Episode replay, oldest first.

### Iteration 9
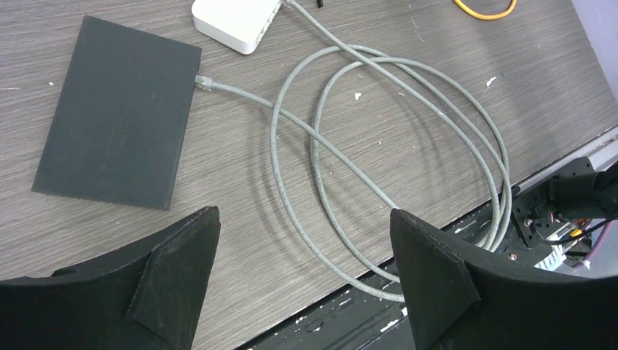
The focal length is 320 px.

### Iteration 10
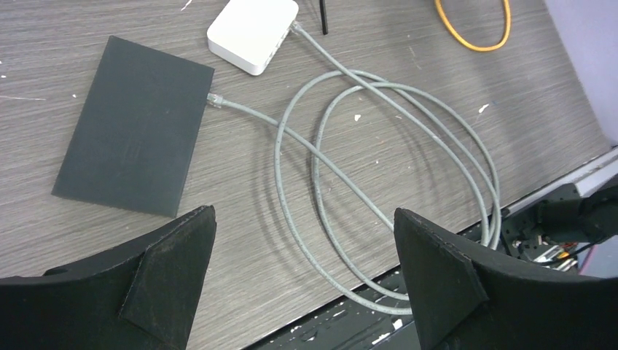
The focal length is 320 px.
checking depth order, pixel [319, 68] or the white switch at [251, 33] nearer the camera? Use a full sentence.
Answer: Of the white switch at [251, 33] and pixel [319, 68], the one nearer the lens is the white switch at [251, 33].
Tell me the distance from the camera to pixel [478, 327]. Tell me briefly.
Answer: The z-distance from the camera to pixel [478, 327] is 7.5 centimeters.
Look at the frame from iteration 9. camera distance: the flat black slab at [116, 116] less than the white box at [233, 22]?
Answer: yes
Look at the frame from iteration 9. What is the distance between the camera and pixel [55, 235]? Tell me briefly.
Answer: The camera is separated from pixel [55, 235] by 26.0 centimeters.
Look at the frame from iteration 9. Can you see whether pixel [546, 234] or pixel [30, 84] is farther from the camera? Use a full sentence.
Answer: From the camera's viewpoint, the farther of pixel [546, 234] and pixel [30, 84] is pixel [546, 234].
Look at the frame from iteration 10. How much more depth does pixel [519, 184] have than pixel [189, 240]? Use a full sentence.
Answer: With pixel [189, 240] set to zero depth, pixel [519, 184] sits at 37.0 centimeters.
